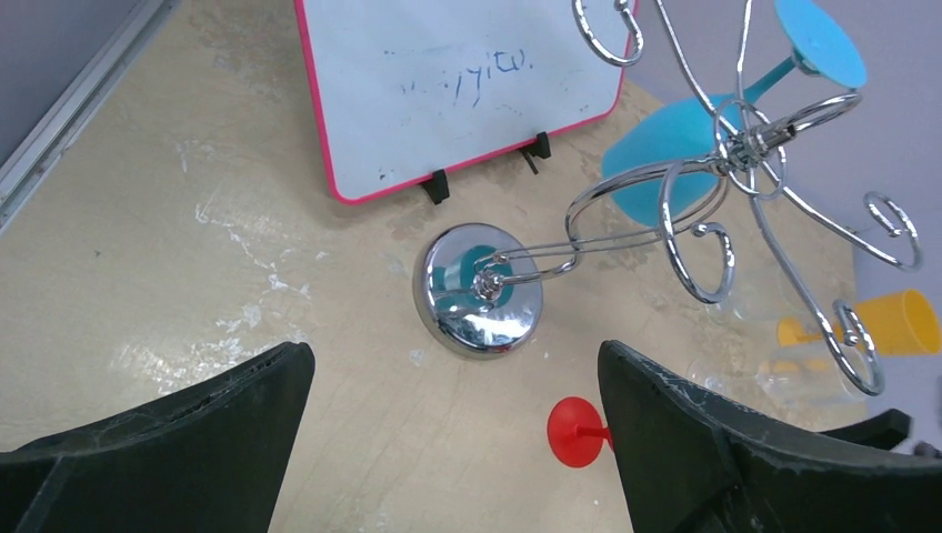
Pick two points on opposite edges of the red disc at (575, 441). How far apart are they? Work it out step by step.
True size ≈ 7.4 cm
Edges: (570, 396), (579, 467)
Size in pixels = √((579 - 570)² + (467 - 396)²) = 72 px
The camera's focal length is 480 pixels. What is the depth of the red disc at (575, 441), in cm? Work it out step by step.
Distance = focal length × true size / size in pixels = 480 × 7.4 / 72 = 49.3 cm
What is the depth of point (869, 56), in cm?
62.9
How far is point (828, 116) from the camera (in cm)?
22.1
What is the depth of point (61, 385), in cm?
34.4
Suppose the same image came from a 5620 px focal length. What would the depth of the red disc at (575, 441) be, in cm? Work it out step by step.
Distance = focal length × true size / size in pixels = 5620 × 7.4 / 72 = 577.6 cm
